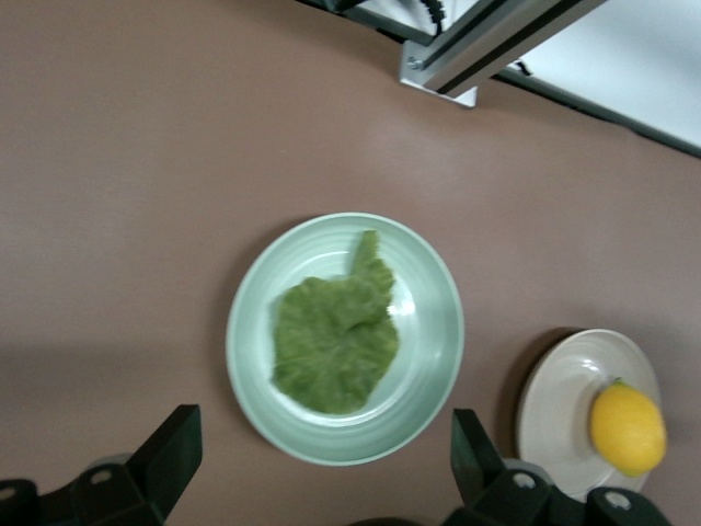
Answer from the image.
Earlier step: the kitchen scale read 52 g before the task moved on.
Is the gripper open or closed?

It is open

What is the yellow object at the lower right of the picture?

A lemon

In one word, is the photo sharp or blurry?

Blurry

Going by depth from the camera, is the lemon at 625,427 the nearer one relative to the spot at pixel 307,103?

nope

How much distance lies between the lemon at 625,427 and the mint plate at 432,329, point to point? Use a full sentence.

The mint plate at 432,329 lies at a distance from the lemon at 625,427 of about 9 inches.

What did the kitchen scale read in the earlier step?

The kitchen scale read 52 g.

